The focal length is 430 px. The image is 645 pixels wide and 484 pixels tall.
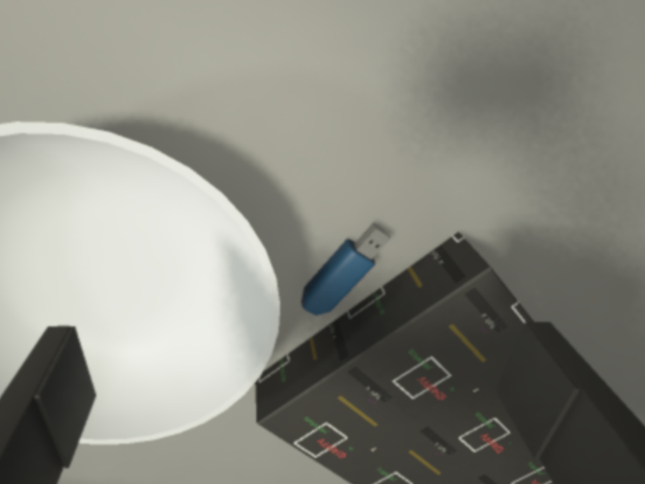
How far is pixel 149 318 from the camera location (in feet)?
0.60

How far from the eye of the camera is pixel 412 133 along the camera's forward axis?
165mm

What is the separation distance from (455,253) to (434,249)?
0.037 feet

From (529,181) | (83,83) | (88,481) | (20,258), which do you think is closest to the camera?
(83,83)

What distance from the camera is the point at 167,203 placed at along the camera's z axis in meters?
0.15

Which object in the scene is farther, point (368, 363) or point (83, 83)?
point (368, 363)

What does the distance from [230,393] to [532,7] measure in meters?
0.18

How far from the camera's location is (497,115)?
168 millimetres

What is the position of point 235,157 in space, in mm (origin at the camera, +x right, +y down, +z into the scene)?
(-33, -32, 158)

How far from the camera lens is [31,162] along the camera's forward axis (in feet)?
0.43

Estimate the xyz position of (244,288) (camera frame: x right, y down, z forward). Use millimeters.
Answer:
(-31, 18, 165)

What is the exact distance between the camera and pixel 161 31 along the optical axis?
133 millimetres

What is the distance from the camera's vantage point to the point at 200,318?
18.2 cm

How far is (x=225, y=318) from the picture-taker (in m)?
0.18

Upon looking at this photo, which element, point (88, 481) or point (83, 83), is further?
point (88, 481)

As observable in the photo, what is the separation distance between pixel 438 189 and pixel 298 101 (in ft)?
0.22
